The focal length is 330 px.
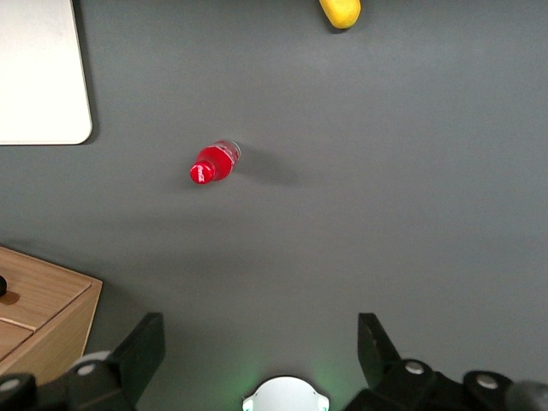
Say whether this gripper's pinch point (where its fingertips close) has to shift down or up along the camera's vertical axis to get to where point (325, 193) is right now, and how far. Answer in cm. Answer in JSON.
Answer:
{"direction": "up", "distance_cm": 7.5}

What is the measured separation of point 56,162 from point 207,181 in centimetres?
36.1

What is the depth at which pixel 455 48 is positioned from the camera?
541mm

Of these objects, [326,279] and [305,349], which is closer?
[326,279]

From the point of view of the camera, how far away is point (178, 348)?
0.701 metres

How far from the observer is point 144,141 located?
0.581 m

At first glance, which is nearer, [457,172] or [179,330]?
[457,172]

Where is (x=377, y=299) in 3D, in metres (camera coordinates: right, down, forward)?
(0.201, 0.190, 0.670)

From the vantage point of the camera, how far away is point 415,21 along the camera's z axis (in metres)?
0.531

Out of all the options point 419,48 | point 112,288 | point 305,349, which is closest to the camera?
point 419,48

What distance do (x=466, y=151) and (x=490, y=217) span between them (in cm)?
14.1

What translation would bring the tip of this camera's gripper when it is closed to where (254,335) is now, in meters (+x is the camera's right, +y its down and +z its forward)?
(-0.039, 0.219, 0.537)

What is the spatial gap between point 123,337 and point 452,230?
704 mm

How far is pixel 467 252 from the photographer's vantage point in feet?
2.105

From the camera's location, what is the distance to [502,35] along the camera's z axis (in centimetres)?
53.6

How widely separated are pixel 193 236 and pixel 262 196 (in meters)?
0.154

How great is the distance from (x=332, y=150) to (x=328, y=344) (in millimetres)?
410

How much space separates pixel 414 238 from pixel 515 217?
19.3 centimetres

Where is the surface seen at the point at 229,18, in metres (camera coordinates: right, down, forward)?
(-0.078, -0.302, 0.528)

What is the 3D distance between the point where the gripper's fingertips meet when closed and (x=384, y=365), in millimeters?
67

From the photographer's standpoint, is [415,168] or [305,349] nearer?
[415,168]

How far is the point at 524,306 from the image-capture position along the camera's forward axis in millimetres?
676

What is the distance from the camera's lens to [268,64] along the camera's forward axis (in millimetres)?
548

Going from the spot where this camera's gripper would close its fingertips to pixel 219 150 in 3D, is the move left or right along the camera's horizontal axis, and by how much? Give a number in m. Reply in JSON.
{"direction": "left", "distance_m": 0.074}

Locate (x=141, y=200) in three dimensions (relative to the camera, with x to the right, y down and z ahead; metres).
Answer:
(-0.253, -0.009, 0.611)

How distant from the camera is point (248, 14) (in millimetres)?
526

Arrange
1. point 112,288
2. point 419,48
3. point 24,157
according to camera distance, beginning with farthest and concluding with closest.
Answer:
point 112,288 → point 24,157 → point 419,48
